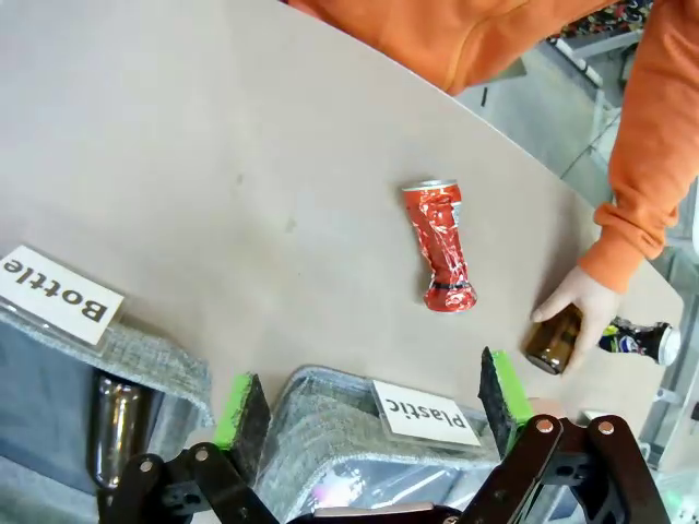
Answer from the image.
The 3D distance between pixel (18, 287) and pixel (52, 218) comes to 6.5 centimeters.
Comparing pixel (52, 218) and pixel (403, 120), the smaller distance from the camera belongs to pixel (52, 218).
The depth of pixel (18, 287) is 20.3 centimeters.
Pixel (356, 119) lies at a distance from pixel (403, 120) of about 4.8 centimeters.
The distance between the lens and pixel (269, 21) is 28.4 centimeters.
